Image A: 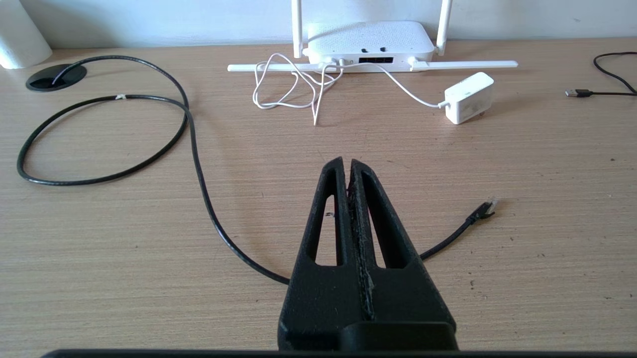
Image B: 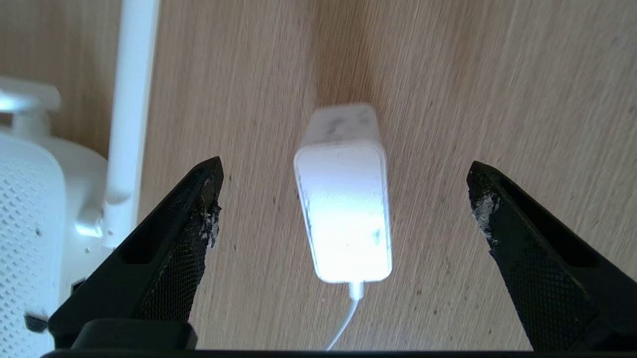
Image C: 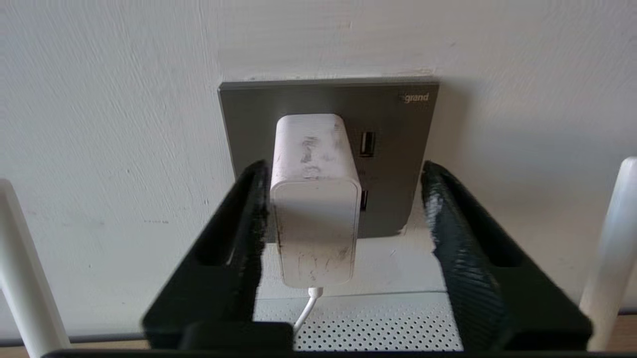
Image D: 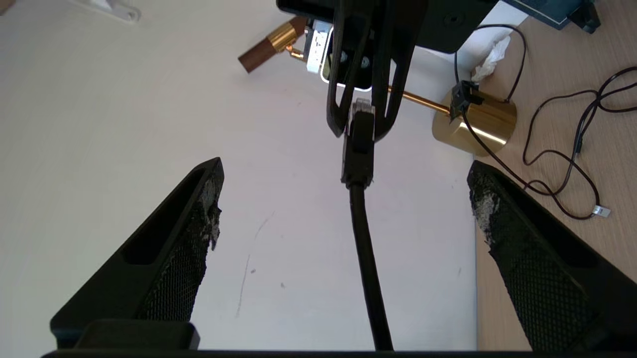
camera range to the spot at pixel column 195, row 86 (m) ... 0.60
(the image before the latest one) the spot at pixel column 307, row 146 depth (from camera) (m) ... 0.12
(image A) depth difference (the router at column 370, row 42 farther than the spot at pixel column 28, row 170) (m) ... 0.12
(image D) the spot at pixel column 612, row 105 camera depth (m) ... 0.44
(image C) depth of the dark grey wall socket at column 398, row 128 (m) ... 0.14
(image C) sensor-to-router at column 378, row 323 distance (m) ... 0.20
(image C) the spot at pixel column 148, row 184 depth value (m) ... 0.17
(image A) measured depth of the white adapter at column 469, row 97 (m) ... 0.41
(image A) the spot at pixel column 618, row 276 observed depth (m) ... 0.29
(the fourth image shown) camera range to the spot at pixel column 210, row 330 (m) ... 0.44
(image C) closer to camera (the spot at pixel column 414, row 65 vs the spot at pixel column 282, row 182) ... spot at pixel column 282, row 182
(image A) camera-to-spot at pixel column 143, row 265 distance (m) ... 0.31
